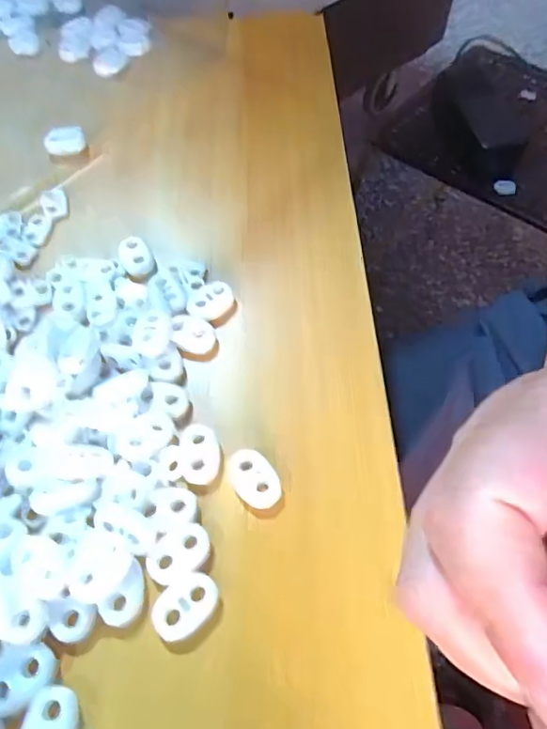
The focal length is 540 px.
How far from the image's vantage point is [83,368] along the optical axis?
21.4 cm

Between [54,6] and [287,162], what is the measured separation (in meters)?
0.232

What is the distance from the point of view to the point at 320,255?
259 mm

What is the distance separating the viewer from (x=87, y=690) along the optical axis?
0.165 metres

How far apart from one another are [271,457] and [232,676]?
73mm

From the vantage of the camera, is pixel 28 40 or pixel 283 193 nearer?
pixel 283 193

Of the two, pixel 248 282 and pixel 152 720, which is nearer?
pixel 152 720

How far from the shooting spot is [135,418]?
20.5cm

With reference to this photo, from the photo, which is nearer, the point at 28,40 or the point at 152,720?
the point at 152,720

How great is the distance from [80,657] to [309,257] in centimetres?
18.5

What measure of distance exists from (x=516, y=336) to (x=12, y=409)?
0.246 meters

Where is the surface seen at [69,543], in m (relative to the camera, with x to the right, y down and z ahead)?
(-0.068, 0.060, 0.180)

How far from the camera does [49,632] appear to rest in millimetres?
171

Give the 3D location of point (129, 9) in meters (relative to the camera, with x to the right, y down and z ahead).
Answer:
(-0.197, -0.485, 0.736)

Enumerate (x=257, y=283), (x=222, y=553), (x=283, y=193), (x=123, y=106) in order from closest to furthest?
(x=222, y=553) < (x=257, y=283) < (x=283, y=193) < (x=123, y=106)

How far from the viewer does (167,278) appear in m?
0.245

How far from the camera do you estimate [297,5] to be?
2.610 ft

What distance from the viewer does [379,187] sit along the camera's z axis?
1058mm

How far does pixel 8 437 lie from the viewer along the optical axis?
207 millimetres

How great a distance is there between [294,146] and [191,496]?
0.689 ft

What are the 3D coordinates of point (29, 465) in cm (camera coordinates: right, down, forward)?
(-8.7, 3.6, 19.3)

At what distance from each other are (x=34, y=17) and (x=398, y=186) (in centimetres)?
78.7

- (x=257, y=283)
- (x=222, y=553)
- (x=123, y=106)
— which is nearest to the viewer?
(x=222, y=553)
